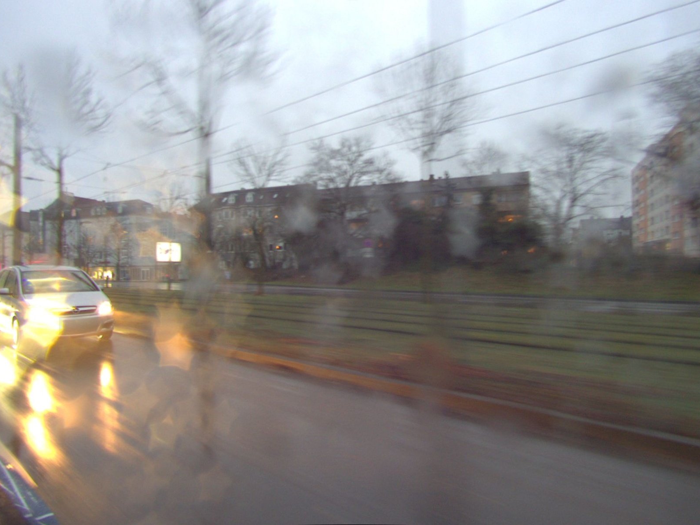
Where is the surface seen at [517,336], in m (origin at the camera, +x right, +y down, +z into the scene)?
(3.30, 1.42, 8.55)

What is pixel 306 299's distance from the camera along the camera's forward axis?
70.0ft

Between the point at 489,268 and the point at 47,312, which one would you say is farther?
the point at 489,268

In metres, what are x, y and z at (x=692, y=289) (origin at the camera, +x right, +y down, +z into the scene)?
(15.45, 1.19, 19.51)

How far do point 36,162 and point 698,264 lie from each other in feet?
98.2

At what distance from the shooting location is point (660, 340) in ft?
25.6

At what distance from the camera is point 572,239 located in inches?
1027

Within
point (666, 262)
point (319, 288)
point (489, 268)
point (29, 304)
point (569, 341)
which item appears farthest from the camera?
point (319, 288)

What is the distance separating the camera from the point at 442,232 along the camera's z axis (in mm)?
35224

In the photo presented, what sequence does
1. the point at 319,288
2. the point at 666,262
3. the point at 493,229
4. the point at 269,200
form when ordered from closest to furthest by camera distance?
the point at 666,262
the point at 493,229
the point at 319,288
the point at 269,200

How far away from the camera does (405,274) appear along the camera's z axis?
32169 mm

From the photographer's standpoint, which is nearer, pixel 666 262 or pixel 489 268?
pixel 666 262

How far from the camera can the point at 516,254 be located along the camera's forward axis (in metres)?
28.3

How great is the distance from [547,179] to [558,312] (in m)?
26.2

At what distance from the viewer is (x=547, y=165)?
3710 centimetres

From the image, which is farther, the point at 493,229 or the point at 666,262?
the point at 493,229

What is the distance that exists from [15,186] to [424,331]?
67.6 ft

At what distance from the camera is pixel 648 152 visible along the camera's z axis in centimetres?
2250

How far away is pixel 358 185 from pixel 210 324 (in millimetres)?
26681

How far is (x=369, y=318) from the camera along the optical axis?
12.2 meters

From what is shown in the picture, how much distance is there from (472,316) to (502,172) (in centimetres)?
2575

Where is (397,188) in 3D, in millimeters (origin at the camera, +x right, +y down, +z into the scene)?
(4321, -6411, 39077)

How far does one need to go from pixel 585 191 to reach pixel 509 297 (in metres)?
16.8
